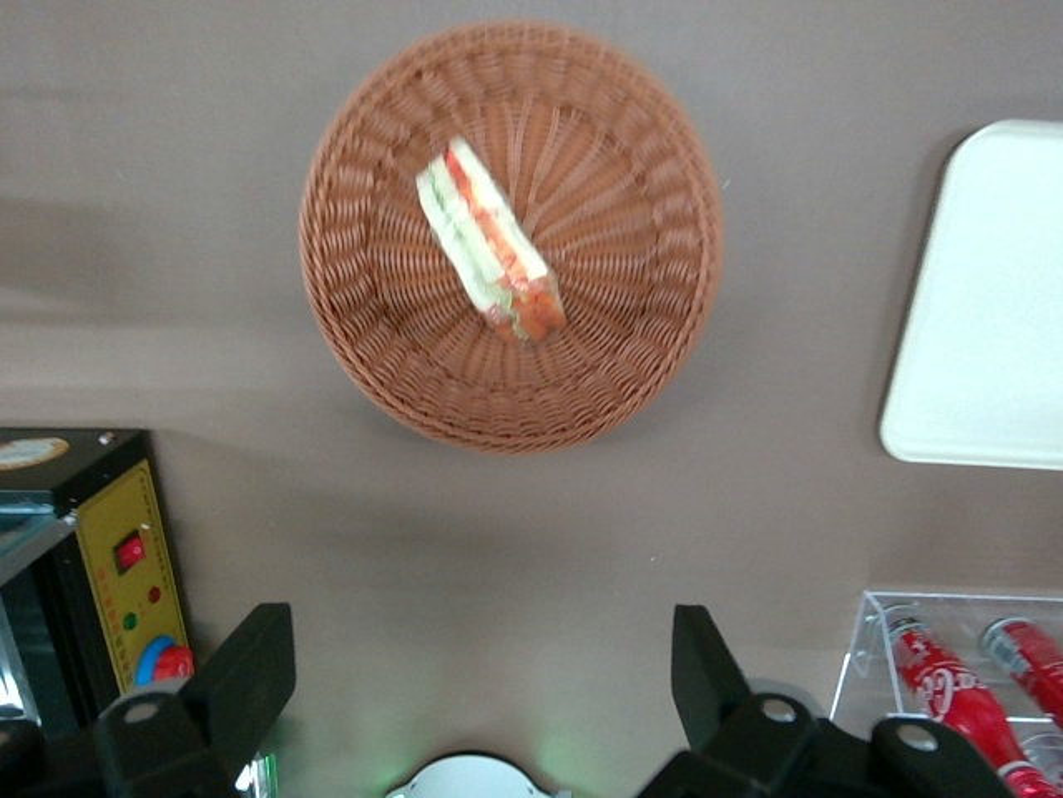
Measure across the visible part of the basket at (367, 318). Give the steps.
Physical span ≈ 29.2 cm
Edges: (299, 238), (721, 238)
Span in pixels = 721 − 299 = 422 px
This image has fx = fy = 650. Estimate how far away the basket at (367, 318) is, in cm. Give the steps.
Distance = focal length × physical span / span in pixels = 650 × 29.2 / 422 = 45.0 cm
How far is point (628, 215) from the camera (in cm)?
48.1
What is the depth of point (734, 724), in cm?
10.1
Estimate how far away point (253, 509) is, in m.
0.580
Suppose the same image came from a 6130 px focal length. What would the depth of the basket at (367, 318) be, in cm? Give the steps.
Distance = focal length × physical span / span in pixels = 6130 × 29.2 / 422 = 424.2 cm
